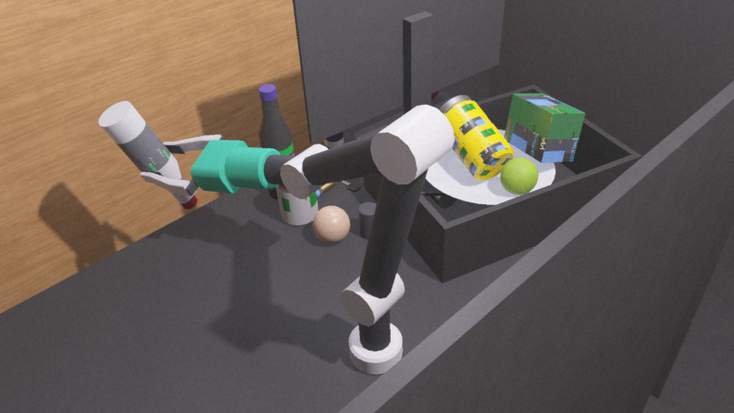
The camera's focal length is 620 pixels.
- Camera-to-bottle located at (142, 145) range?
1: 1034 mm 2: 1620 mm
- 1
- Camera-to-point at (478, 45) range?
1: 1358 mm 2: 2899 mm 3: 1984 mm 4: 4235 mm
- 1
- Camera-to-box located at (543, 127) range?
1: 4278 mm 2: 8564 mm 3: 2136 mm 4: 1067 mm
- 4
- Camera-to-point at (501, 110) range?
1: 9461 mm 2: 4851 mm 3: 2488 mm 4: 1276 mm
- 4
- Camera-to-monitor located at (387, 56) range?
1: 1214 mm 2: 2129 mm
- 1
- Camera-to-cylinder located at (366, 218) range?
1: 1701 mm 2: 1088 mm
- 2
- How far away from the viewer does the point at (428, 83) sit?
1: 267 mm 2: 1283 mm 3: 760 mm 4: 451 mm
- 2
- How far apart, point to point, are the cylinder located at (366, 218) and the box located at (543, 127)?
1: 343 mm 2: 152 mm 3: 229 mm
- 1
